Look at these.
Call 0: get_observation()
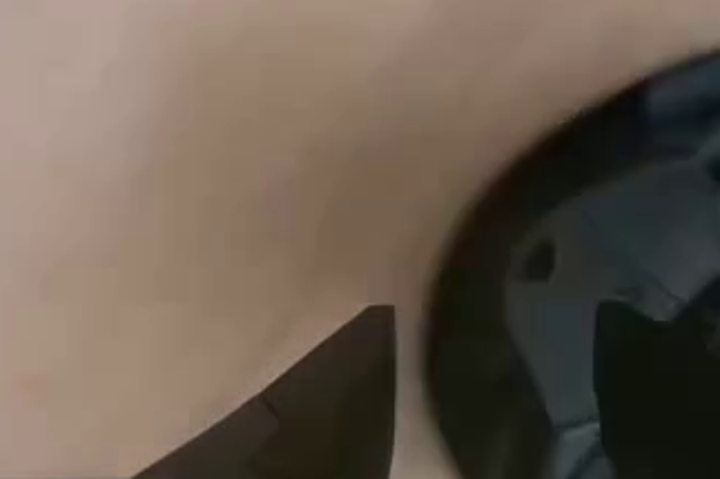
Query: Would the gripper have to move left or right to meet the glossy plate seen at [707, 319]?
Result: Right
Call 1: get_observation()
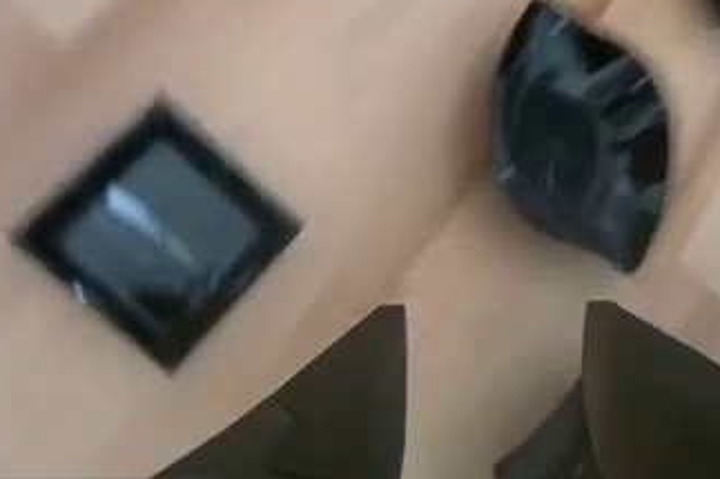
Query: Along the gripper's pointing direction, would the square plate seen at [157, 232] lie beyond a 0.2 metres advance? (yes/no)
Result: No
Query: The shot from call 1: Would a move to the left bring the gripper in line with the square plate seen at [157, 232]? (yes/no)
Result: Yes
